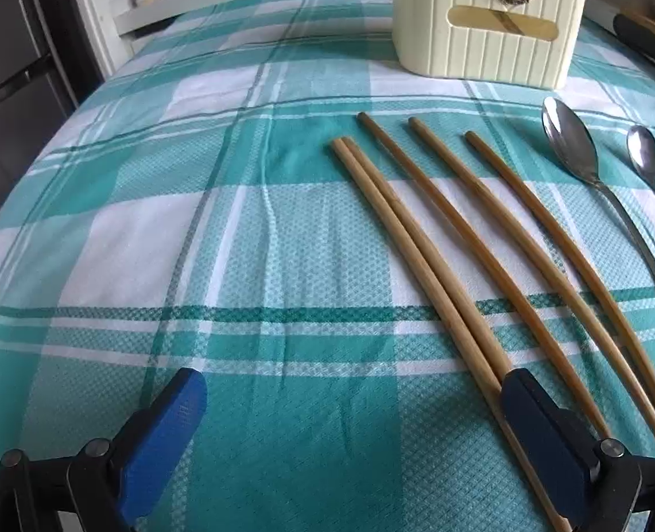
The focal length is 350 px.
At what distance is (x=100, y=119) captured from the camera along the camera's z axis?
28.9 centimetres

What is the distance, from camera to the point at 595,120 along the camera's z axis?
0.706 ft

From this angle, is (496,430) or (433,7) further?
(433,7)

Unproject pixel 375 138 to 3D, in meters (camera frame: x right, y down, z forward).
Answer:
(0.029, -0.078, 0.206)

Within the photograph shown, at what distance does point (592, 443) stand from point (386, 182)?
14.9 centimetres

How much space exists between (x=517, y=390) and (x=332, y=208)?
0.118 metres

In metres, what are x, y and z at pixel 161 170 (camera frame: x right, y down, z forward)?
(-0.111, -0.063, 0.211)

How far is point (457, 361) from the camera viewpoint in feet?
0.395

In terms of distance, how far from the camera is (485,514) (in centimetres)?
8.5

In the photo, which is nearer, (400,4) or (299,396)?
(299,396)

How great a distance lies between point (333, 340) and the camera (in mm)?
131

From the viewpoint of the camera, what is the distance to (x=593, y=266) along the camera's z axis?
0.449ft

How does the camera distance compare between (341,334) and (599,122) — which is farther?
(599,122)

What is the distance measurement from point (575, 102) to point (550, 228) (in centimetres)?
18.8

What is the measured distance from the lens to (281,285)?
0.148 m

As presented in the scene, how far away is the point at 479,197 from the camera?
166 mm

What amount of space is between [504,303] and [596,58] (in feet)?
1.485

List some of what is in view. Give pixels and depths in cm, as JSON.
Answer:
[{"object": "checked cloth", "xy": [239, 248], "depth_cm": 16.4}]
